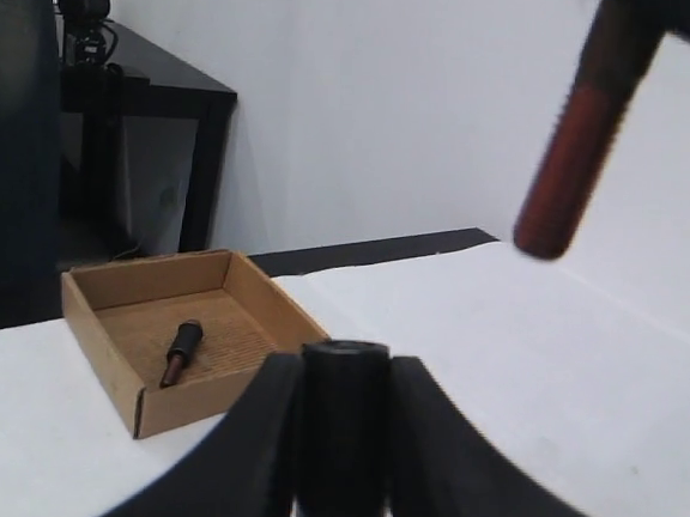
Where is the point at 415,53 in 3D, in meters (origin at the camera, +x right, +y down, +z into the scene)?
(0.115, -0.339, 0.969)

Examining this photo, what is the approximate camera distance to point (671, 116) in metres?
0.700

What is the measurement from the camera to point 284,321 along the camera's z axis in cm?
49.9

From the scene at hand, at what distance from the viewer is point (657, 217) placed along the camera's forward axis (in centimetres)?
72.9

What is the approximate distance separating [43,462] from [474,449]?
341 millimetres

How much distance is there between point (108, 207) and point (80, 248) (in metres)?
0.182

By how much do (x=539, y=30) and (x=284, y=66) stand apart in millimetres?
601

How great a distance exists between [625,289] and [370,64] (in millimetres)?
570

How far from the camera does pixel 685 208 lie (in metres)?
0.704

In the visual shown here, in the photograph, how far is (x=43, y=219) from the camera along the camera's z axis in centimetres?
106.8

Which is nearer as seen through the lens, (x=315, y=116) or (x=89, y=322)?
(x=89, y=322)

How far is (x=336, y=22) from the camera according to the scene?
1104 millimetres

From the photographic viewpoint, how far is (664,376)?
615mm

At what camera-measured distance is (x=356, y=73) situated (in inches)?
42.54

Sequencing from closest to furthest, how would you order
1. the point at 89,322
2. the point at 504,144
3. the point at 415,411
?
the point at 415,411, the point at 89,322, the point at 504,144

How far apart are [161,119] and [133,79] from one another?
431 millimetres

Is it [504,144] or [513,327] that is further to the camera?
[504,144]

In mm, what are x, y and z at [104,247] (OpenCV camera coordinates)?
(-829, -40, 2038)

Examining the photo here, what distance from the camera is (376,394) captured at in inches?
4.27

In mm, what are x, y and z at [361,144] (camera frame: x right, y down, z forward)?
(30, -213, 1094)

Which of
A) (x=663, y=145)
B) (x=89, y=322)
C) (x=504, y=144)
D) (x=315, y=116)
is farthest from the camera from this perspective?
(x=315, y=116)

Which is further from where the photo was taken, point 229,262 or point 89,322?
point 229,262

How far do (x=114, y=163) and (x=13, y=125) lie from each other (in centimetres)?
107.9
